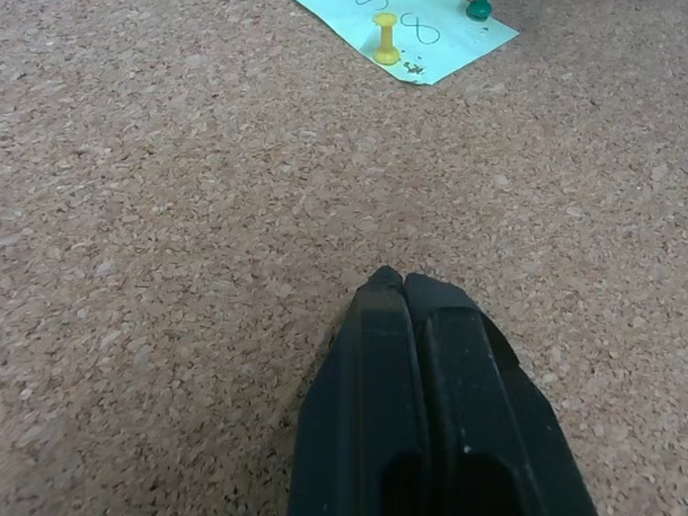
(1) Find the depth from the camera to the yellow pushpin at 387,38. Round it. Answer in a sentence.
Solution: Looking through the camera, the yellow pushpin at 387,38 is about 0.14 metres away.
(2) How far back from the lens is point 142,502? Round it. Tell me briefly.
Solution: The camera's distance to point 142,502 comes out to 0.08 metres.
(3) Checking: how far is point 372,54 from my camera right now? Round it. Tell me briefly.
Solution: The distance from the camera to point 372,54 is 0.15 metres.
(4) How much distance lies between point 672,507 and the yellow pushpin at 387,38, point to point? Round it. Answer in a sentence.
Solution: The distance separating point 672,507 and the yellow pushpin at 387,38 is roughly 0.13 metres.
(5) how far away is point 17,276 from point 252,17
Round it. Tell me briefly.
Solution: The estimated distance from point 17,276 to point 252,17 is 0.10 metres.
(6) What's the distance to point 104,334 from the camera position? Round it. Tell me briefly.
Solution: The range from the camera to point 104,334 is 0.10 metres.
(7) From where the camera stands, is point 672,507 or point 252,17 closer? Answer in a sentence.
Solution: In the depth comparison of point 672,507 and point 252,17, the closer one is point 672,507.
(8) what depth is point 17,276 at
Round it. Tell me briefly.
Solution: The z-distance from the camera to point 17,276 is 0.10 metres.
